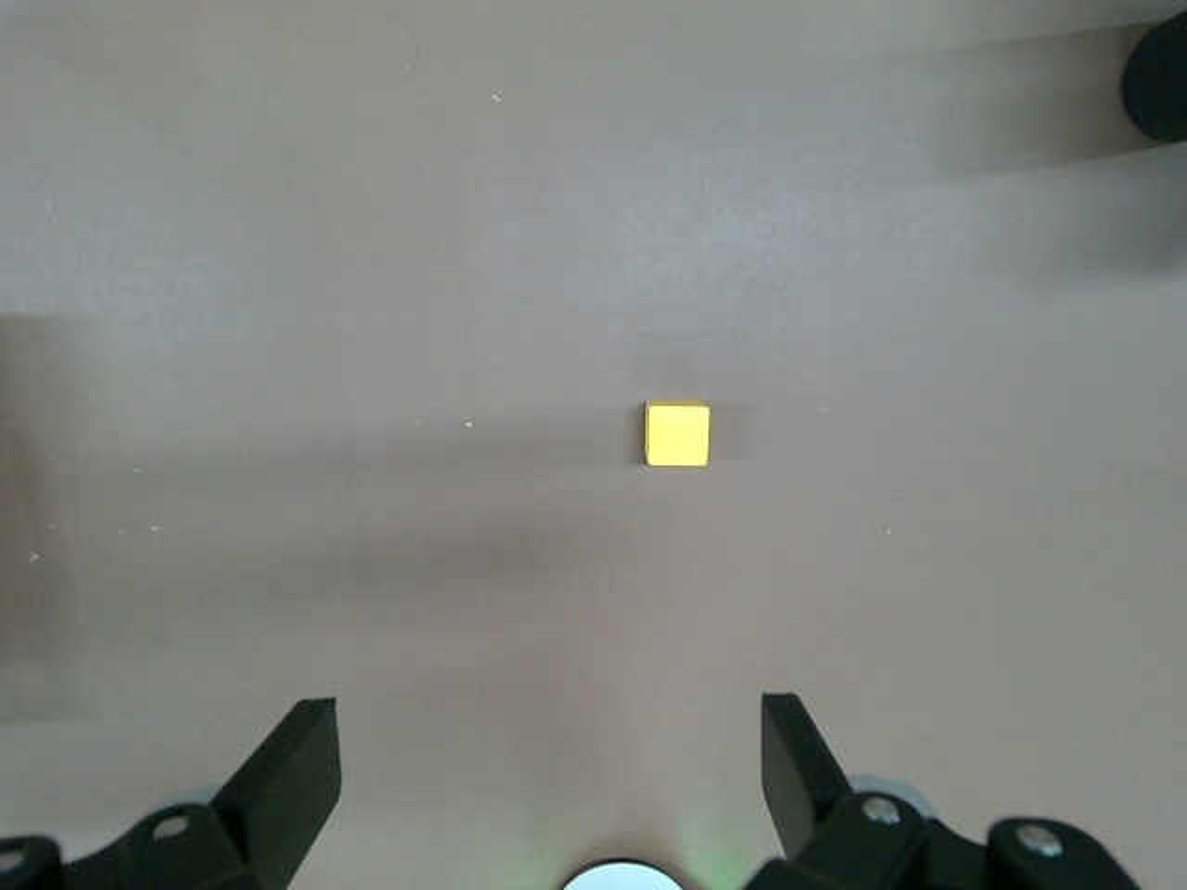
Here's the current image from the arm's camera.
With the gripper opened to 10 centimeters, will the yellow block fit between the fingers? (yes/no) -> Yes.
